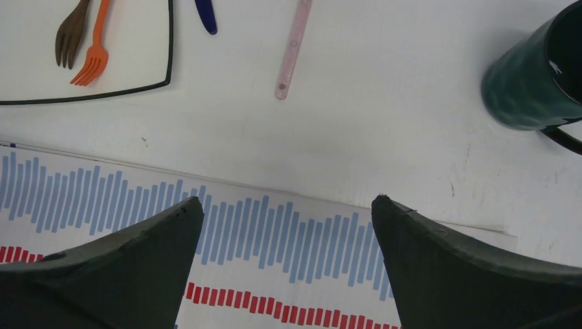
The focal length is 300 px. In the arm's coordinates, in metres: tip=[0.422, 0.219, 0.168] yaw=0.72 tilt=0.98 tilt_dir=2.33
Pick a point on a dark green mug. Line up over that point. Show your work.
Dark green mug: at (528, 82)
Where the gripper would land: (297, 195)
Offset right in the picture ≈ 0.186 m
Offset up in the picture ≈ 0.089 m
Picture right, in the arm's axes = (cos(yaw), sin(yaw)) = (cos(0.72), sin(0.72)) = (0.752, 0.659)
Picture up, in the arm's axes = (-sin(yaw), cos(yaw)) = (-0.659, 0.752)
Move = offset right × picture right + offset up × picture up = 0.186 × (0.752, 0.659) + 0.089 × (-0.659, 0.752) = (0.081, 0.190) m
New position = tip + move = (0.422, 0.219) + (0.081, 0.190) = (0.503, 0.409) m
Distance to move = √(0.081² + 0.190²) = 0.207 m
Already lined up (within 0.02 m)? 0.207 ≥ 0.02, so no
